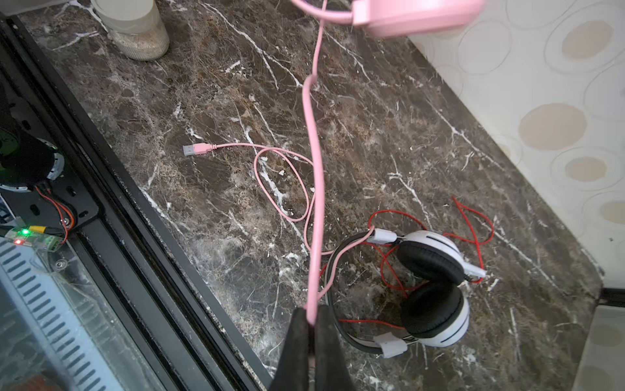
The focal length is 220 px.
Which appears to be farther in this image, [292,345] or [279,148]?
[279,148]

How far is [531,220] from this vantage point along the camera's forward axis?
1.735 feet

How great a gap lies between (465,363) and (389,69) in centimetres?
59.1

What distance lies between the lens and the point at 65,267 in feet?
0.91

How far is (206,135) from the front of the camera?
376mm

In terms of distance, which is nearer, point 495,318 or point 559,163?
point 495,318

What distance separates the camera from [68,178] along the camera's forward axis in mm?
297

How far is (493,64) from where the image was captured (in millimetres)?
504

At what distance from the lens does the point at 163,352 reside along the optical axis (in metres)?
0.29

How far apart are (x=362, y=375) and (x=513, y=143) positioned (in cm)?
61.4

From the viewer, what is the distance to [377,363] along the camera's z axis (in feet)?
1.15

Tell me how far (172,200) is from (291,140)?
21.7 cm

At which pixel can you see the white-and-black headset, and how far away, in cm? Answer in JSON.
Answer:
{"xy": [436, 291], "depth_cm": 34.4}

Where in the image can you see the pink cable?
[312, 169]

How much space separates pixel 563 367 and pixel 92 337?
808 millimetres

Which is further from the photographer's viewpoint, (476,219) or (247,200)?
(476,219)

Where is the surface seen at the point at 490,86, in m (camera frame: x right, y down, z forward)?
(0.431, -0.241, 0.529)

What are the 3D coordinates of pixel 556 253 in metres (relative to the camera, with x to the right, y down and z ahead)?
(0.582, 0.136, 0.520)

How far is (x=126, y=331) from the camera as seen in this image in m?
0.28
